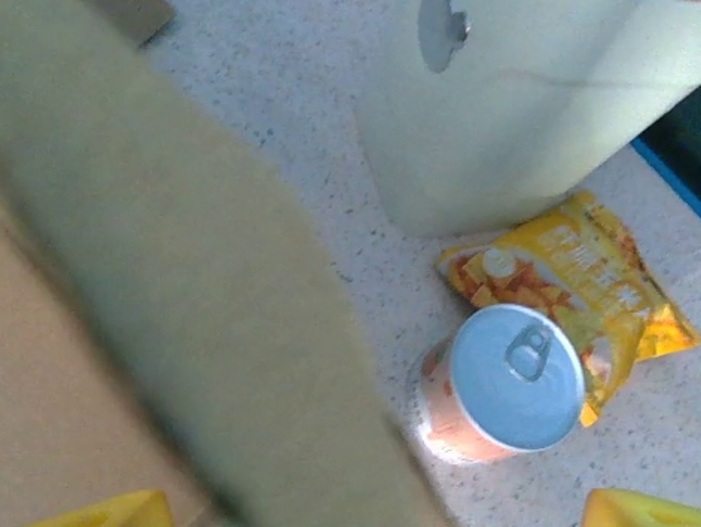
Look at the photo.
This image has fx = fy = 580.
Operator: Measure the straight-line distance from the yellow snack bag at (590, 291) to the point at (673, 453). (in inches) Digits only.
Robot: 4.9
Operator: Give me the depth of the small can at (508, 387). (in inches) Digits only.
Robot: 11.0
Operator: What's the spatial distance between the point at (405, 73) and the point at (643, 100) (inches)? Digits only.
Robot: 4.8
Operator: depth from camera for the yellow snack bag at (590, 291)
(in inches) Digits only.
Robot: 14.0
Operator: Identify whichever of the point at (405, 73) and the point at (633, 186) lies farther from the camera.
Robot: point at (633, 186)
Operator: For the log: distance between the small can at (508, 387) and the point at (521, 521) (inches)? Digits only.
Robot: 3.7
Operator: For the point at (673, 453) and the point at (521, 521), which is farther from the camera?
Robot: point at (673, 453)
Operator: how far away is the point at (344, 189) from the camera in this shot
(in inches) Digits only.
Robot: 14.8
